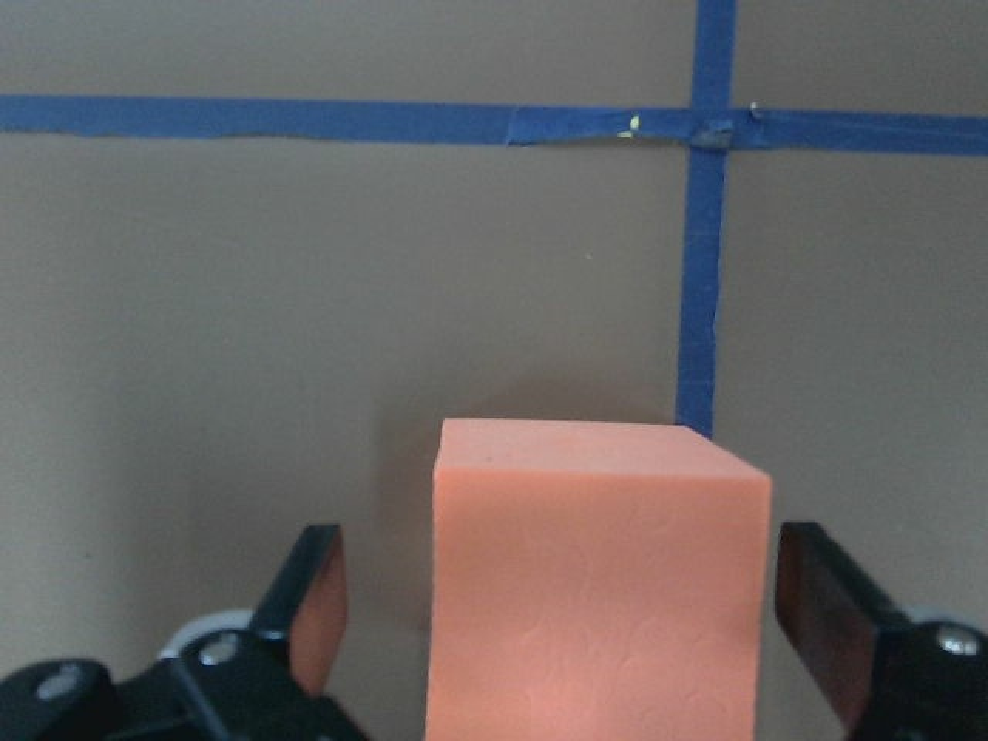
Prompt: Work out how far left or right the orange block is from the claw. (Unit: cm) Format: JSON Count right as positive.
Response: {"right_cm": 0.6}

